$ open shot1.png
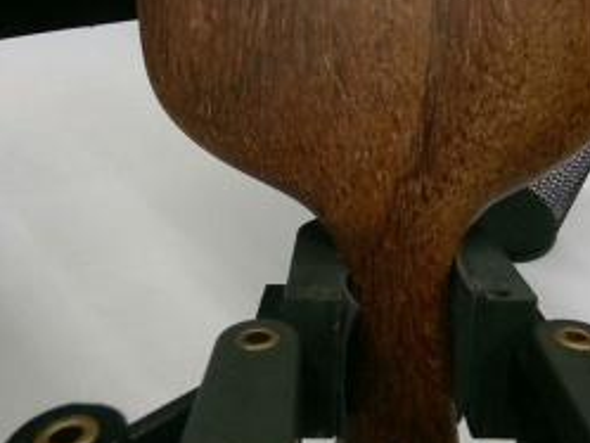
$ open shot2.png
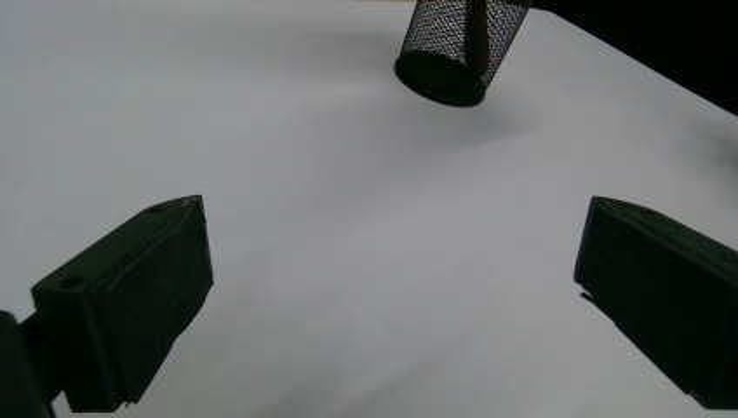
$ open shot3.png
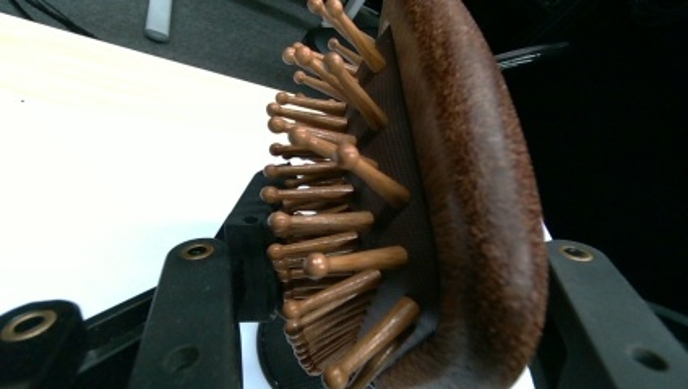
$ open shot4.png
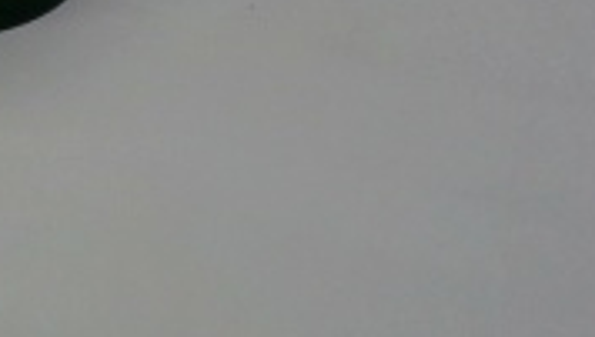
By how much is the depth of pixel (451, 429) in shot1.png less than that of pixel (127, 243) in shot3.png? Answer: 0.13 m
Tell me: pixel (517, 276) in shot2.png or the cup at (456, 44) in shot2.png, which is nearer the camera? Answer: pixel (517, 276) in shot2.png
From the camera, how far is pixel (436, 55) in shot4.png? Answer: roughly 0.28 m
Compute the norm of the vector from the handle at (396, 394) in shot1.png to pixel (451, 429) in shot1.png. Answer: roughly 0.01 m
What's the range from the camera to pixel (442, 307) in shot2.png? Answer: roughly 0.17 m
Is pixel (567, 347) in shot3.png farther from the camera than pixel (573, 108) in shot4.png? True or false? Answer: false
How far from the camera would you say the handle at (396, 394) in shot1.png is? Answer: roughly 0.08 m
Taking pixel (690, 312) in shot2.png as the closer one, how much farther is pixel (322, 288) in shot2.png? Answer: roughly 0.10 m
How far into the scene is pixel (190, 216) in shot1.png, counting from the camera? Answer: roughly 0.29 m
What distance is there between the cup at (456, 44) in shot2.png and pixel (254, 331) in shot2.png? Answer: roughly 0.24 m
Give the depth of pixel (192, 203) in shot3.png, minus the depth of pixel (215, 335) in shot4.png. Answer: 0.06 m
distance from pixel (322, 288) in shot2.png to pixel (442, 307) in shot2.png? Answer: roughly 0.06 m
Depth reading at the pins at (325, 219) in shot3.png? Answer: roughly 0.08 m
